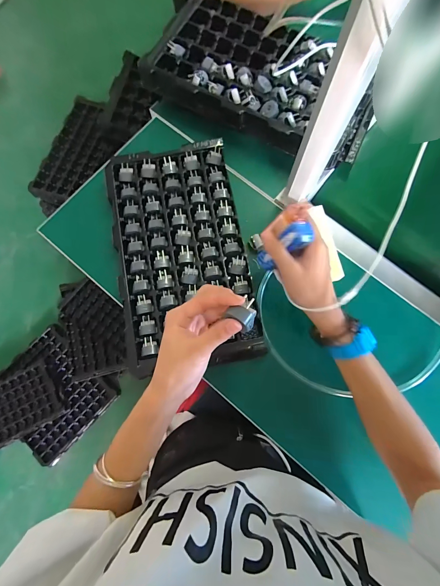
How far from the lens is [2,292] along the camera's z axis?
1.34 meters

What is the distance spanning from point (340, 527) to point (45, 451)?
117.1 centimetres

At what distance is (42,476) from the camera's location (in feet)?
3.58

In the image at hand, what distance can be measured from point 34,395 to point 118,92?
1087mm

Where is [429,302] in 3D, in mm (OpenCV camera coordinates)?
(348, 15, 462)

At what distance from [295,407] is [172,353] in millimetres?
244

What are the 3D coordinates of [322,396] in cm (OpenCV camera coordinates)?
(14.9, 15.0, 40.2)

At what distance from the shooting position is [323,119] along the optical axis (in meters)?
0.31

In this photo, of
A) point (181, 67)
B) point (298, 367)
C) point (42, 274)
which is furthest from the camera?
point (42, 274)

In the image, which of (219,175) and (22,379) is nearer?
(219,175)

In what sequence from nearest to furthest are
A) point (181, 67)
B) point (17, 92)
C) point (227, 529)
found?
point (227, 529) → point (181, 67) → point (17, 92)

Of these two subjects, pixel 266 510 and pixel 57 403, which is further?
pixel 57 403

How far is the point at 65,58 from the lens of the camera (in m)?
1.78

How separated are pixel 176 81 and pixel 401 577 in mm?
660

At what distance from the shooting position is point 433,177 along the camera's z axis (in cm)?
50.6

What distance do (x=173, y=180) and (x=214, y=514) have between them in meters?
0.45

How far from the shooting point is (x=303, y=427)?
16.01 inches

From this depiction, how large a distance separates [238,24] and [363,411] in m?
0.64

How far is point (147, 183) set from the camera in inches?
18.43

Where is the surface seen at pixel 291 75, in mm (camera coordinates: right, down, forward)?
(116, -350, 456)

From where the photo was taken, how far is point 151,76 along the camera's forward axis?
0.47 m

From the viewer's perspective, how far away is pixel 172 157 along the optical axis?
47.5 cm

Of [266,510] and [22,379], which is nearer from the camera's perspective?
[266,510]
